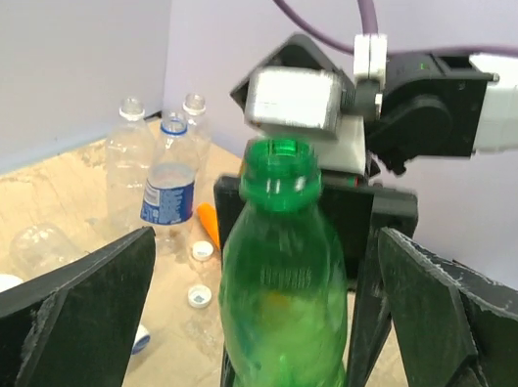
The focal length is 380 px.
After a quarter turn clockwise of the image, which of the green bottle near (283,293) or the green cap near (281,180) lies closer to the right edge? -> the green cap
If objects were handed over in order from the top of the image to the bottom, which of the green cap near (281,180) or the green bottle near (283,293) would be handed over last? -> the green bottle
